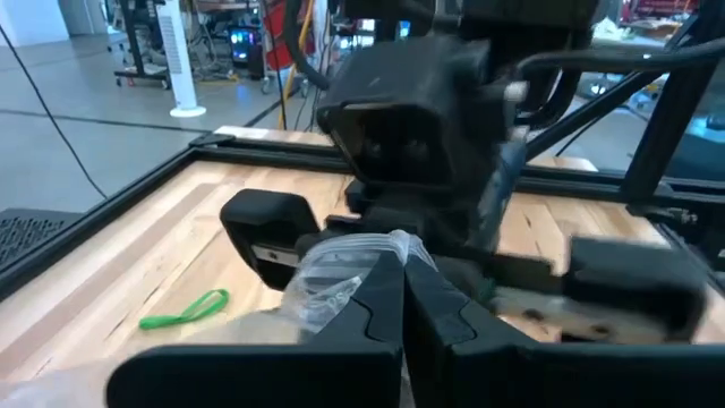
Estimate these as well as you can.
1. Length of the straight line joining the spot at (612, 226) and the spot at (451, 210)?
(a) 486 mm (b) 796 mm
a
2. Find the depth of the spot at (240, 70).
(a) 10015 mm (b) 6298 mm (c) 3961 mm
c
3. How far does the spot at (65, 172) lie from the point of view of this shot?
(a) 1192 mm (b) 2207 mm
b
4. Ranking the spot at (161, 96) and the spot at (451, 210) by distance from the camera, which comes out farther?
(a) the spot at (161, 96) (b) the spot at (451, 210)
a
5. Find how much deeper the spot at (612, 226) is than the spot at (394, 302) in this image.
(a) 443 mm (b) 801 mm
a
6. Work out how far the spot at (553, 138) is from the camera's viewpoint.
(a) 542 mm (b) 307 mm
a
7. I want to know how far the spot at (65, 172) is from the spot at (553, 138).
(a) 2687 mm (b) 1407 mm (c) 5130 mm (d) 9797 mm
a
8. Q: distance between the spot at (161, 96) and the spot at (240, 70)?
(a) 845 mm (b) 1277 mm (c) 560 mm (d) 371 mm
a
